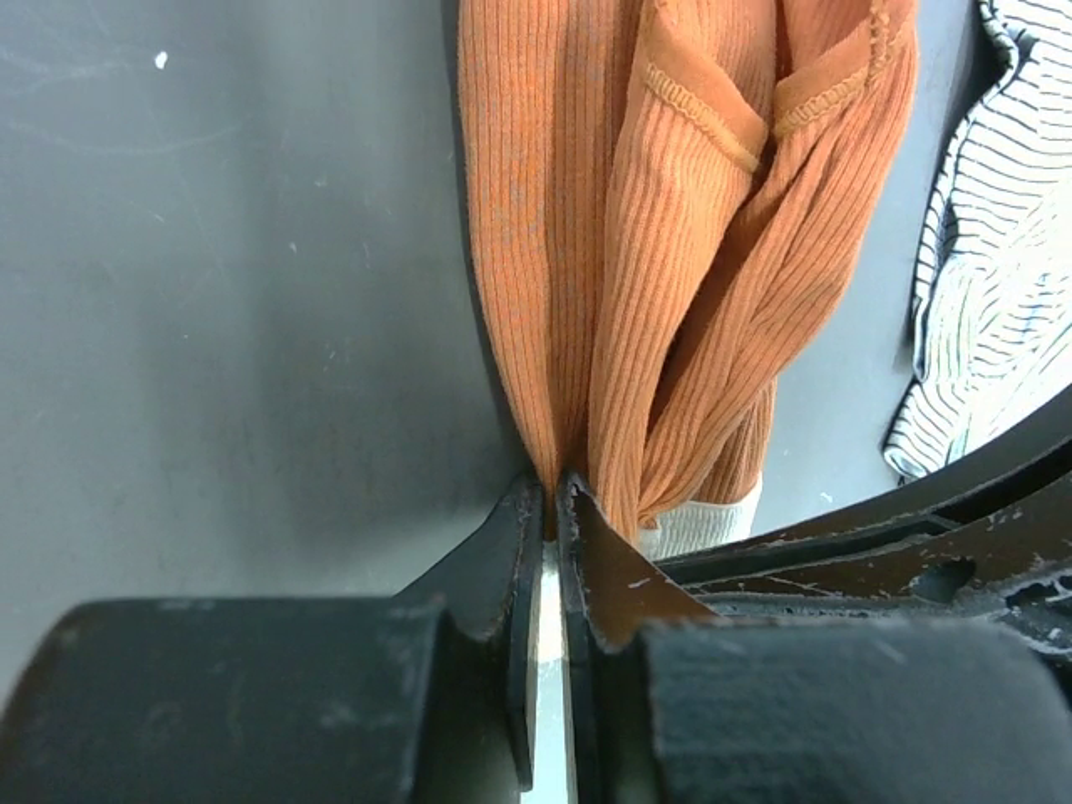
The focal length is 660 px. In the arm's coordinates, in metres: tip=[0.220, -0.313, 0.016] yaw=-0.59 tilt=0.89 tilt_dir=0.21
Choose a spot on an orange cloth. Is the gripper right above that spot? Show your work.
Orange cloth: pixel (679, 158)
Where the gripper would land: (548, 487)
Gap right in the picture ≈ 0.008 m
Gap up in the picture ≈ 0.069 m
Picture right, in the arm's axes = (cos(yaw), sin(yaw)) = (cos(-0.59), sin(-0.59)) = (0.831, -0.556)
Picture up, in the arm's axes = (-sin(yaw), cos(yaw)) = (0.556, 0.831)
Move = gap right * picture right + gap up * picture up = 0.008 * (0.831, -0.556) + 0.069 * (0.556, 0.831) = (0.045, 0.053) m
Goal = tip + move = (0.220, -0.313) + (0.045, 0.053) = (0.265, -0.260) m
Length of the move = sqrt(0.045^2 + 0.053^2) = 0.070 m
Lined up (within 0.02 m)? 0.070 >= 0.02, so no
